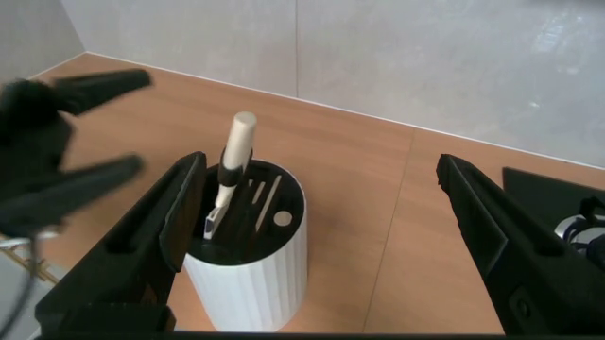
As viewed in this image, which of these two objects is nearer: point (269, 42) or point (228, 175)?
point (228, 175)

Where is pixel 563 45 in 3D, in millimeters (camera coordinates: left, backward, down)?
(-458, -525, -218)

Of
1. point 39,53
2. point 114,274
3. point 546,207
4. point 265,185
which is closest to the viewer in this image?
point 114,274

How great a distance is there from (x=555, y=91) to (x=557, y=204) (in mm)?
221

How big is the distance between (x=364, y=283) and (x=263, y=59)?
605 millimetres

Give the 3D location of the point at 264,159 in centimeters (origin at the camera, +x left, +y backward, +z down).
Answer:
(8.0, -69.0, -2.6)

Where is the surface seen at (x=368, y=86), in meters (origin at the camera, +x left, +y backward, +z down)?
(-0.162, -0.729, -0.201)

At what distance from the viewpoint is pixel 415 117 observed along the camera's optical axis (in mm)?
730

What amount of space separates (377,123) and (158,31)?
690 millimetres

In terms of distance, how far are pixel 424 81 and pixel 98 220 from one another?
28.52 inches

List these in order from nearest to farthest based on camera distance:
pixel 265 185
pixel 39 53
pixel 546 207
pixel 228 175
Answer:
pixel 228 175 < pixel 265 185 < pixel 546 207 < pixel 39 53

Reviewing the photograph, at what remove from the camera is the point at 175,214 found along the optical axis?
9.2 centimetres

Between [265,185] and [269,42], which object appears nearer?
[265,185]

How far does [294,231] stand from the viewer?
322mm

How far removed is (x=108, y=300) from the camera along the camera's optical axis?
0.215ft

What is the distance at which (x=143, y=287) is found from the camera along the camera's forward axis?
74 millimetres

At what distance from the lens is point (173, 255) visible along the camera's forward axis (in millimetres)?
91

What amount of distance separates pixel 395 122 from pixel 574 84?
346 millimetres

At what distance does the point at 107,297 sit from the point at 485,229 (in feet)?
0.336

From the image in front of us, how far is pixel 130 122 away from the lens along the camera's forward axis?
33.21 inches

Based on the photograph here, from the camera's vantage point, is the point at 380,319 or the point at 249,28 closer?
the point at 380,319

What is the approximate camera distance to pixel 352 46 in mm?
683

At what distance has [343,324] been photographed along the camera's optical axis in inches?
17.19
